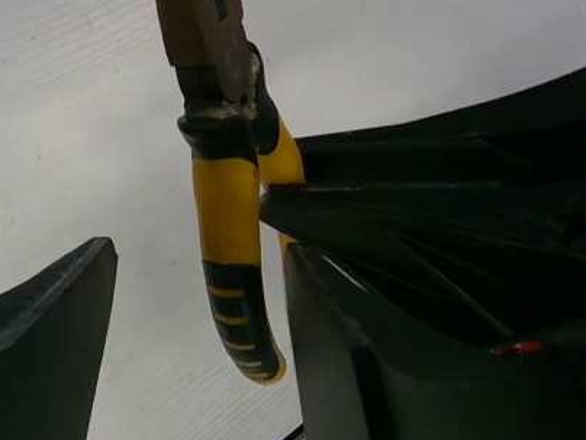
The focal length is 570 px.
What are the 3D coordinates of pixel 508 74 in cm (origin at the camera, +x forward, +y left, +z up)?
(44.1, -16.0, 10.9)

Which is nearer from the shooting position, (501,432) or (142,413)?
(501,432)

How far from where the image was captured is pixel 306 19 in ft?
1.088

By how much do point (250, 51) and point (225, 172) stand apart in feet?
0.089

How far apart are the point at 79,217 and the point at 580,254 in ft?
0.718

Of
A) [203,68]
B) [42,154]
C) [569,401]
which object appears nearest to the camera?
[569,401]

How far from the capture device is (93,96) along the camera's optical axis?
0.267 m

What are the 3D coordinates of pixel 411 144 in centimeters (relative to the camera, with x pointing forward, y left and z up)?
(16.0, -3.2, 2.1)

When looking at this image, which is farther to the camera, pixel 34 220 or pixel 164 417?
pixel 164 417

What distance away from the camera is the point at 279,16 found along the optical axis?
321 mm

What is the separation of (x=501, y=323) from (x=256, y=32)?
21.4cm

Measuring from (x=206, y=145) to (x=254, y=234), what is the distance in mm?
26

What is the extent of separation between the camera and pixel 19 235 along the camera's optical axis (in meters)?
0.256

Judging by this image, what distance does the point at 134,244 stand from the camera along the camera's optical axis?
11.44 inches

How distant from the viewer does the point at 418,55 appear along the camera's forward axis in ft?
1.266

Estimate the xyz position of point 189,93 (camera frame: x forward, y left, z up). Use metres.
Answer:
(0.112, 0.021, 0.026)

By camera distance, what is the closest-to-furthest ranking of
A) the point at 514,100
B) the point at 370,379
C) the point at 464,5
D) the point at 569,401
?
the point at 569,401 → the point at 370,379 → the point at 514,100 → the point at 464,5

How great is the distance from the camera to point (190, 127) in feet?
0.380

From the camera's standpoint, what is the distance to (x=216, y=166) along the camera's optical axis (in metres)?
0.121

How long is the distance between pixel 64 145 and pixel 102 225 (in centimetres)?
4.4

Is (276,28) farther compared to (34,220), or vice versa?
(276,28)

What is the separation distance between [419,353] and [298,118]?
27.1 cm

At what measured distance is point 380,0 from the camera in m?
0.361
